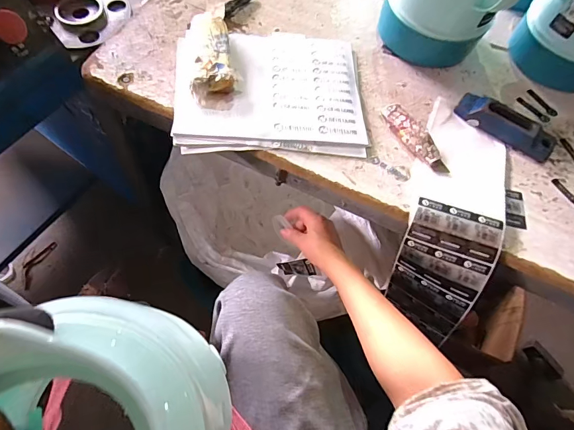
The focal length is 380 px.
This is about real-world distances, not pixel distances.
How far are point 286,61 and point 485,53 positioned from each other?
329 mm

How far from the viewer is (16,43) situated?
0.47 m

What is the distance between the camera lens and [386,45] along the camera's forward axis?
62.2 centimetres

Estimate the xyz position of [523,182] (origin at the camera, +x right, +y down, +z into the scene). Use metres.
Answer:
(0.307, -0.042, 0.520)

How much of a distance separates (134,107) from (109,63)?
76 mm

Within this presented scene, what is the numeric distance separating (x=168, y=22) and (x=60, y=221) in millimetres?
756

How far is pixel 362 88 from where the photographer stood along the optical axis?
1.870ft

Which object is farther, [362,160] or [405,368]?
[362,160]

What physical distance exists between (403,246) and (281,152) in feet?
0.64

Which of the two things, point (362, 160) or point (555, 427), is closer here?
point (362, 160)

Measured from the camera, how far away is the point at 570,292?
0.47m

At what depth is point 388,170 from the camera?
502 mm

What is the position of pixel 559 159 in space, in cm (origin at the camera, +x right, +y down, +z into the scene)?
(37.1, -7.7, 54.8)

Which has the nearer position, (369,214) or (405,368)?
(405,368)

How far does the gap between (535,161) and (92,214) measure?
1.06 meters

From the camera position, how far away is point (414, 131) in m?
0.51

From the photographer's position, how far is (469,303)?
0.49 m

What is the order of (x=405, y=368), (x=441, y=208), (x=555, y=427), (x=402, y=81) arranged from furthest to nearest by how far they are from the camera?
(x=555, y=427)
(x=402, y=81)
(x=441, y=208)
(x=405, y=368)

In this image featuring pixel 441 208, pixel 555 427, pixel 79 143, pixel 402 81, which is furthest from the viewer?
pixel 555 427

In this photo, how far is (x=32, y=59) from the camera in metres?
0.50

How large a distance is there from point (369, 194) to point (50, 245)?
992 millimetres

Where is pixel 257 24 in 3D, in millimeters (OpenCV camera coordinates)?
(-49, -306, 606)

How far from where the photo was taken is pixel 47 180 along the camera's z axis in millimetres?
1037
